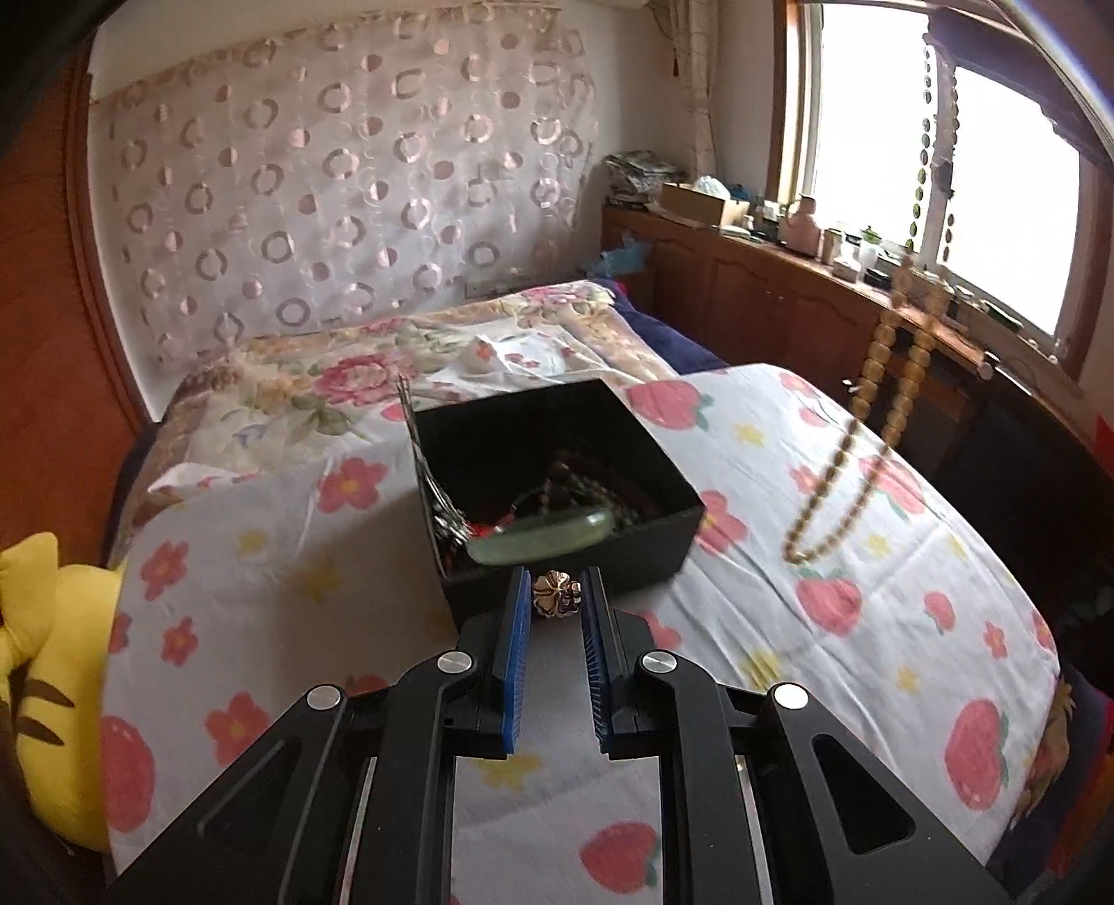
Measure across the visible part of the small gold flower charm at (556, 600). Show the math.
Real size ≈ 1.4 cm
Edges: (556, 571), (556, 617)
Size in the image = 617 - 571 = 46 px
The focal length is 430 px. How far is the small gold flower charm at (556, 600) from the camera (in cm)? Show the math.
Distance from the camera = focal length * real size / size in the image = 430 * 1.4 / 46 = 13.1 cm
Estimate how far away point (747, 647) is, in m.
0.197
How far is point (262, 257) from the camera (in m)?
1.348
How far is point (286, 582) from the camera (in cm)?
21.7
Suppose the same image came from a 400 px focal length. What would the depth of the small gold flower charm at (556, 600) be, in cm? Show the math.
Distance from the camera = focal length * real size / size in the image = 400 * 1.4 / 46 = 12.2 cm
